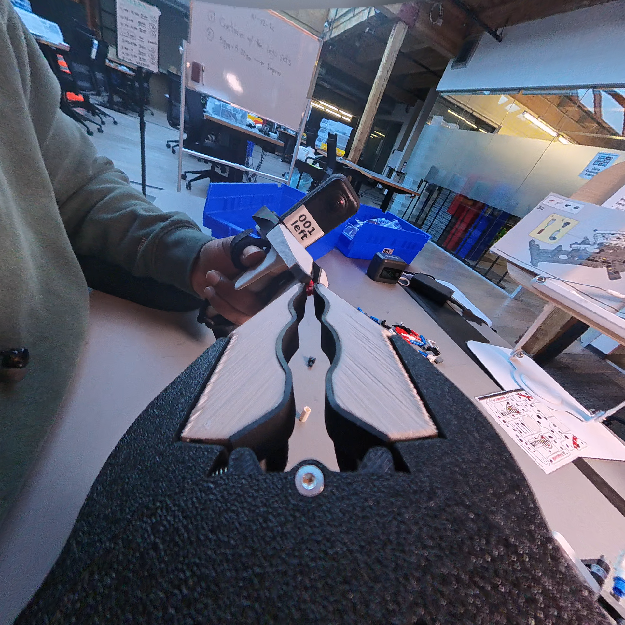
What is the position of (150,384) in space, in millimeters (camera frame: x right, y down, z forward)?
(-150, 67, 243)

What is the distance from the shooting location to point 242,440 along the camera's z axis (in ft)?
0.208

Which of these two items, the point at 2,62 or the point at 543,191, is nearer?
the point at 2,62

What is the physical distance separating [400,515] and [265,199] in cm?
69.3

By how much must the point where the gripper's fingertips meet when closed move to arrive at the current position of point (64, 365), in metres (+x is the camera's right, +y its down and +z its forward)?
(-0.200, 0.057, 0.060)

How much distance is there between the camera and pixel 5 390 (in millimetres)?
163

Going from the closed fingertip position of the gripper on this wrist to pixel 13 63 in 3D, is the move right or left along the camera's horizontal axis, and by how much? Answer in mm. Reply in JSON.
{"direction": "left", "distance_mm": 206}

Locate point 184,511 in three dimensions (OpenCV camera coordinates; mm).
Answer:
(-23, 36, 47)

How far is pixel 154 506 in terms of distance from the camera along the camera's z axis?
48mm

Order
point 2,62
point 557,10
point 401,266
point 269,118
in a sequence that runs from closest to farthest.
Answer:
point 2,62, point 401,266, point 269,118, point 557,10

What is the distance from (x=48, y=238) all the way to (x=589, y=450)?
66.9cm

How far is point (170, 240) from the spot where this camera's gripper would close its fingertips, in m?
0.225

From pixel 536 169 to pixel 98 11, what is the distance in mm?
7592

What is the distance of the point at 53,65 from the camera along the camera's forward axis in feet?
9.981

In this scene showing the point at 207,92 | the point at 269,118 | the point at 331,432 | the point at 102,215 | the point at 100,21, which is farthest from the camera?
the point at 100,21

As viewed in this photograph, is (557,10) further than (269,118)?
Yes

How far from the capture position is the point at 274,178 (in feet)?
8.840

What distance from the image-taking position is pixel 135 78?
4.225 metres

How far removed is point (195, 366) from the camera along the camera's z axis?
0.272ft

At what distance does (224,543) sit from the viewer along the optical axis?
4.4 cm

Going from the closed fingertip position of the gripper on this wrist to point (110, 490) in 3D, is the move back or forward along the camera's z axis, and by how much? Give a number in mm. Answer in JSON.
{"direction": "back", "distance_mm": 99}

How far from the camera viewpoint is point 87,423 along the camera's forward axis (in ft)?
0.662

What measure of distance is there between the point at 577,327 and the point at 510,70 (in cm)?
457.3

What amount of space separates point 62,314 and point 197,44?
246.8 cm

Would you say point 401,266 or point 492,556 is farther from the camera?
point 401,266

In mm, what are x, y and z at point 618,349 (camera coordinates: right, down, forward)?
(3208, 384, 2748)

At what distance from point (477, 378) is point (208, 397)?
47.5 centimetres
